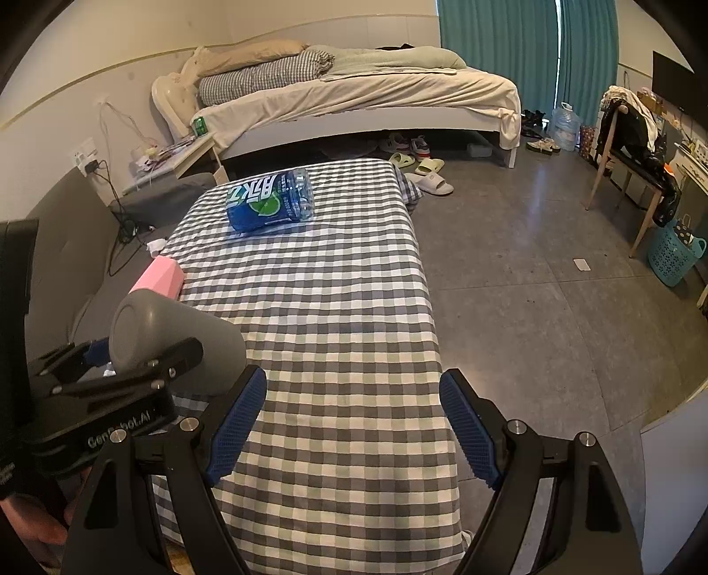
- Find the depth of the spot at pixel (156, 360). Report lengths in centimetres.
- About 12.2 cm.
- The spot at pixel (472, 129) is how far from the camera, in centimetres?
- About 127.6 cm.
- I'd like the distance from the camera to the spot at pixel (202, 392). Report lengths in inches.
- About 7.3 in.
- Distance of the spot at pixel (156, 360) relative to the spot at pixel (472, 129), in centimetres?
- About 174.5 cm.
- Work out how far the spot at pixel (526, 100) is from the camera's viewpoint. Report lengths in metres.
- About 2.122 m.
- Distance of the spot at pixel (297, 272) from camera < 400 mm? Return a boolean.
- True
